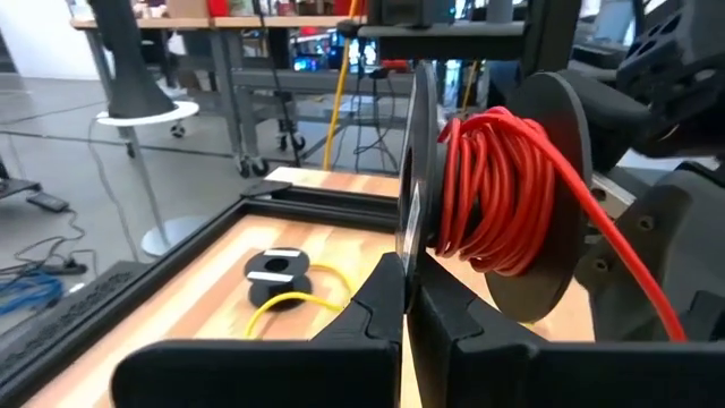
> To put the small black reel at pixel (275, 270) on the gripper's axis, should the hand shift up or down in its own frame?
down
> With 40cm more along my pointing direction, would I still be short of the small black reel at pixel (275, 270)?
no
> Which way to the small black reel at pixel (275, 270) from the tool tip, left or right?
left
